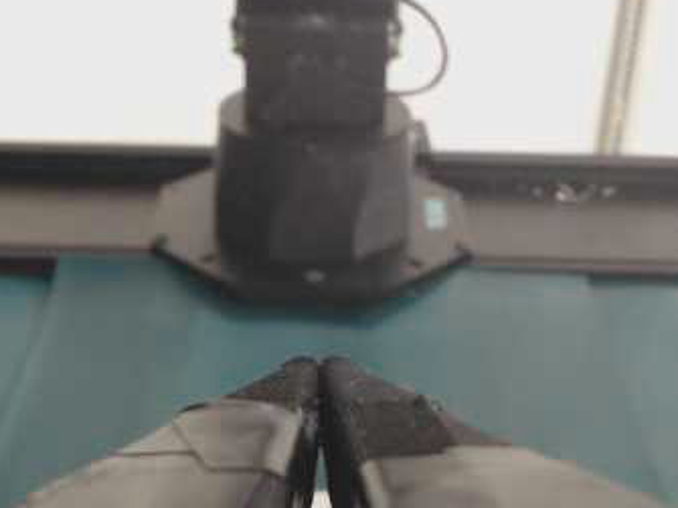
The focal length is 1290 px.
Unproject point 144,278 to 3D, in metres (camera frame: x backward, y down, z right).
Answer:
(-0.755, 0.014, -0.114)

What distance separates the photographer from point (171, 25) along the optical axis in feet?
4.511

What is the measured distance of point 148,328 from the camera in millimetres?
703

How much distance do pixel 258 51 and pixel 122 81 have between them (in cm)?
69.7

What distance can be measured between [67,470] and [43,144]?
0.367 metres

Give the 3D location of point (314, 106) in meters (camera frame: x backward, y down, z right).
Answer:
(-0.748, -0.085, -0.014)

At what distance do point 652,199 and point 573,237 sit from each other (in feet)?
0.310

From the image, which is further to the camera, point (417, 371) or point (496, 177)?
point (496, 177)

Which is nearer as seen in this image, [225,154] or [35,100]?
[225,154]

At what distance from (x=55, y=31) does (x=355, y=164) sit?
737 mm

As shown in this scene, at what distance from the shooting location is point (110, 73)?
1.400m

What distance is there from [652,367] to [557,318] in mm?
64

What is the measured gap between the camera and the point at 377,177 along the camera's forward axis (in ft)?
2.459

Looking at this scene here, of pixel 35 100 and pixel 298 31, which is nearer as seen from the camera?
pixel 298 31

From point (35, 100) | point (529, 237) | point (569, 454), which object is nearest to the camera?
point (569, 454)

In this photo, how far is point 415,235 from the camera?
79.0 centimetres

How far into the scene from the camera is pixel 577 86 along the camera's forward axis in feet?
4.599

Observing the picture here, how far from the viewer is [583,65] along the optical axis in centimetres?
139.3

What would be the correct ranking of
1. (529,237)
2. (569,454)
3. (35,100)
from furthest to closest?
(35,100), (529,237), (569,454)

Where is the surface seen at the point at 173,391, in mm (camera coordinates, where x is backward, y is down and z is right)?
(-648, 70, -84)

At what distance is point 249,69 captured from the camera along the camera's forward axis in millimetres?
745

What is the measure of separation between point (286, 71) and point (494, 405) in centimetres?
22.9

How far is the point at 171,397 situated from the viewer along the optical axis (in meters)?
0.641
